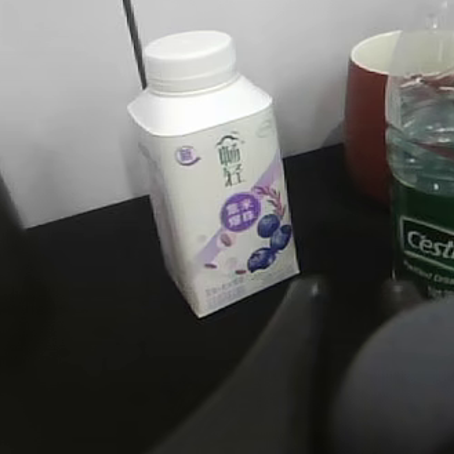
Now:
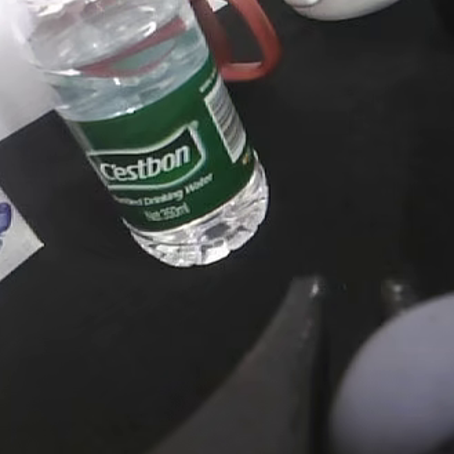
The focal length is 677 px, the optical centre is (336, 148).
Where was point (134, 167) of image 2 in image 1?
[442, 245]
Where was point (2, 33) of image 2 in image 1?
[305, 73]
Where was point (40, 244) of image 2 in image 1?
[298, 271]
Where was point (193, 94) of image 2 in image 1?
out of view
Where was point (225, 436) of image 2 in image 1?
on the gripper
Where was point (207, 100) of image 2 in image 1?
out of view
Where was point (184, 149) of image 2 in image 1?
out of view
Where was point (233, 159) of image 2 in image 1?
out of view
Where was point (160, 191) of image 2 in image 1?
out of view
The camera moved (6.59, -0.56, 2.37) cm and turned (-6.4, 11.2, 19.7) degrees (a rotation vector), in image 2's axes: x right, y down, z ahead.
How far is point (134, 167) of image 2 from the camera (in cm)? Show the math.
Match in image 1: (442, 245)
Lens distortion: small
Without the rotation = (442, 245) rotated by (6.4, -11.2, -19.7) degrees = (324, 151)
Disparity in x = 324 - 134 = 190 px
Pixels from centre = 324 - 336 = -12 px
Depth = (focal length * move right - pixels from centre * move ahead) / disparity = (677 * 6.59 - (-12) * 2.37) / 190 = (4461.43 - (-28.44)) / 190 = 4489.87 / 190 = 23.6 cm
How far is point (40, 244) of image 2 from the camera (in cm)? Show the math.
Match in image 1: (298, 271)
Lens distortion: small
Without the rotation = (298, 271) rotated by (6.4, -11.2, -19.7) degrees = (198, 226)
Disparity in x = 198 - 40 = 158 px
Pixels from centre = 198 - 336 = -138 px
Depth = (focal length * move right - pixels from centre * move ahead) / disparity = (677 * 6.59 - (-138) * 2.37) / 158 = (4461.43 - (-327.06)) / 158 = 4788.49 / 158 = 30.3 cm
